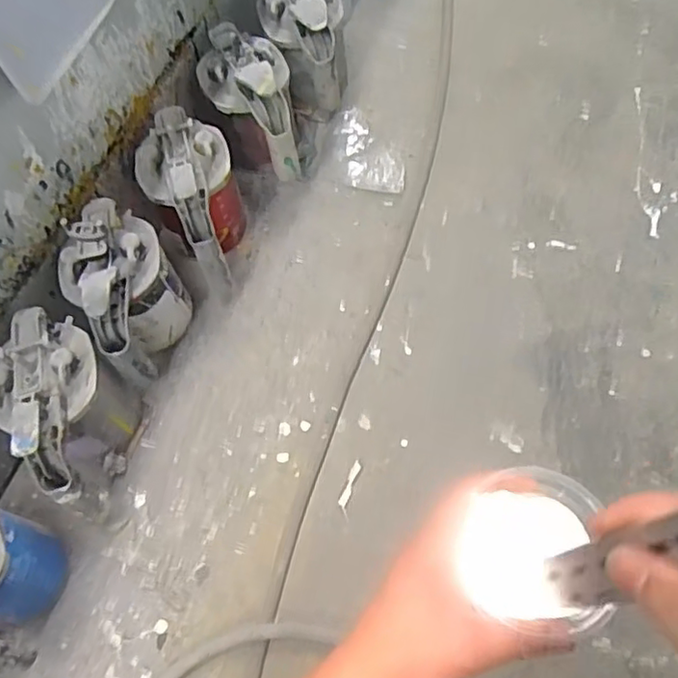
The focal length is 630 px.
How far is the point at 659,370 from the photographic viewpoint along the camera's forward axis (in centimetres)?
72.2

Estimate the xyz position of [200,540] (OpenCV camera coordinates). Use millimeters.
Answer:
(-148, 216, 678)

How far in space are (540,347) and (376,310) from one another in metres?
0.201

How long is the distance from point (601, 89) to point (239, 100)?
0.527 metres

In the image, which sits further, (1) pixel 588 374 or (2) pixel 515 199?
(2) pixel 515 199

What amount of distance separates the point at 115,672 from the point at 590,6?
1123 millimetres

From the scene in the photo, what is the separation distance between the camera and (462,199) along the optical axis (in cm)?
84.6

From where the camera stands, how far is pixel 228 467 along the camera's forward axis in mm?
713

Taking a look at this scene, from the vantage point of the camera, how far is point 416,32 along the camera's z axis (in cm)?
99.9

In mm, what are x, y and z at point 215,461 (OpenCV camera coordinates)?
(-140, 139, 715)

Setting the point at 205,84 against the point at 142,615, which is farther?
the point at 205,84

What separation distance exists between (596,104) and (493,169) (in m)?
0.196

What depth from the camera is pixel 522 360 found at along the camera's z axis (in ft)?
2.444

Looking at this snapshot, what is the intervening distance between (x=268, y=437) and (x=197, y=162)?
325 millimetres

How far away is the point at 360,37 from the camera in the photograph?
3.309 feet

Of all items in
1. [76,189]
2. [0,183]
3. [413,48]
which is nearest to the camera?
[0,183]

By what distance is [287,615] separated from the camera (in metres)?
0.642

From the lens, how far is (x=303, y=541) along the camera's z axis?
2.182ft

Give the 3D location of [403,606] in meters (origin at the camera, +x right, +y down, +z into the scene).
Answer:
(0.036, 0.149, 0.352)

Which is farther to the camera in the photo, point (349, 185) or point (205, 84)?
point (349, 185)

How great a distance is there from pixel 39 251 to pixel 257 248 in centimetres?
27.2

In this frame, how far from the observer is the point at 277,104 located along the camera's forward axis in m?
0.762

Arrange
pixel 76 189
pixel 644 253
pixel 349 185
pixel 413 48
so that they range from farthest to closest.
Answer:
pixel 413 48
pixel 349 185
pixel 644 253
pixel 76 189
